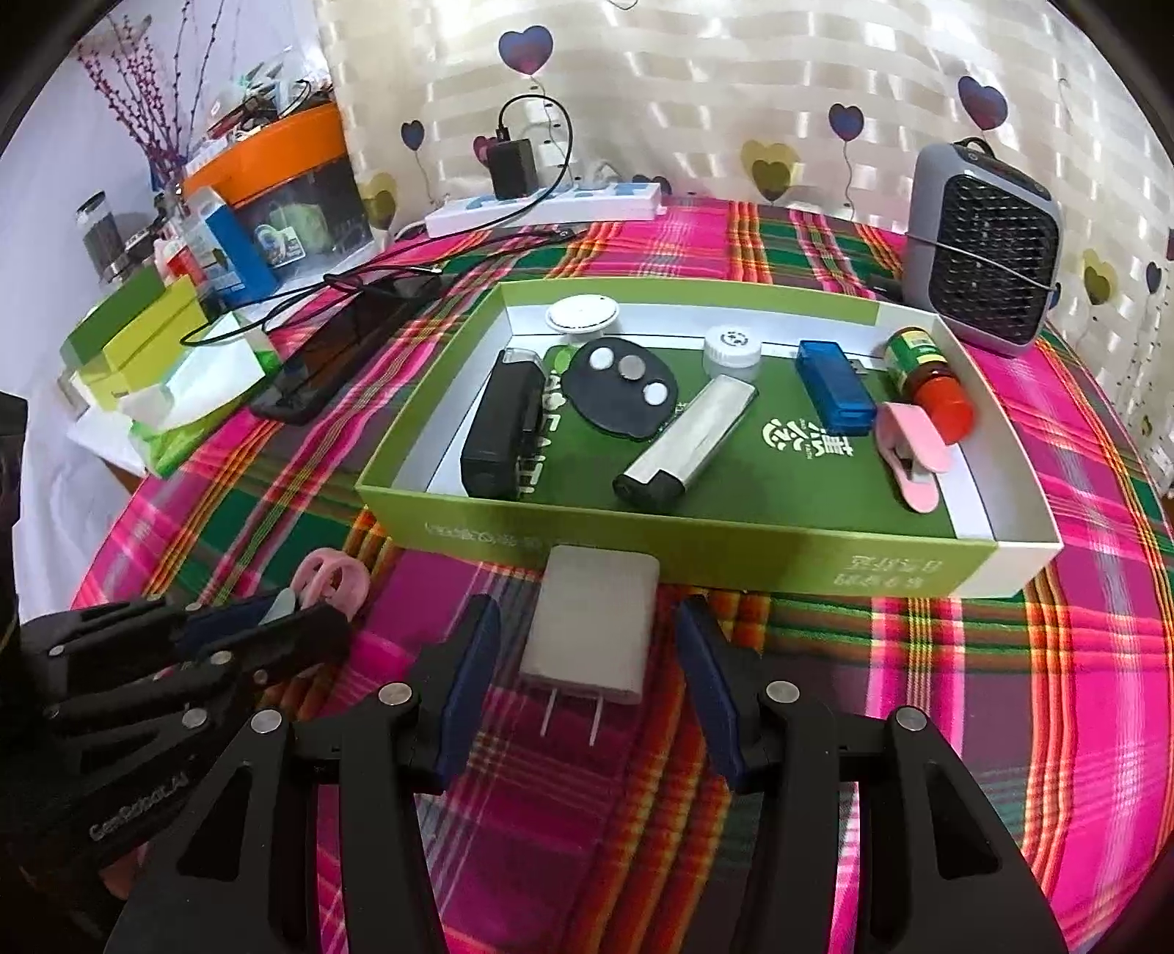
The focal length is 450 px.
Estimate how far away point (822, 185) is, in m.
0.363
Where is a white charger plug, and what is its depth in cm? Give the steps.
Pixel: (590, 623)
Opposite edges: (527, 635), (648, 654)
Size in the image = sqrt((648 - 527)**2 + (654 - 635)**2) = 122 px
Physical size ~ 3.2 cm
Depth = focal length * physical size / size in the image = 450 * 3.2 / 122 = 11.8 cm
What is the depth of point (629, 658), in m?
0.109
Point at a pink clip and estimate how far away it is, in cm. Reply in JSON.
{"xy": [913, 448], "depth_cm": 13.1}
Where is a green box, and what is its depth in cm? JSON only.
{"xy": [734, 557], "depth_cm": 12.0}
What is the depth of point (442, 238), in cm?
41.8
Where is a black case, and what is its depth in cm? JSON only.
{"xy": [499, 421], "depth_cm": 15.6}
